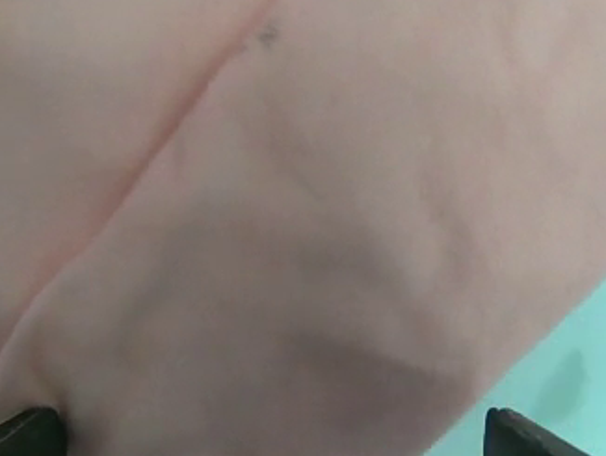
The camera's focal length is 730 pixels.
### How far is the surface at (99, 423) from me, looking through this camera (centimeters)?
14.6

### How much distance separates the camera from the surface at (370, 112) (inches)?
5.7

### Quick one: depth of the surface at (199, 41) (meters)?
0.135

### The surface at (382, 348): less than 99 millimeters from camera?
no

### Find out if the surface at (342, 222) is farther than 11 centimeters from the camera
yes

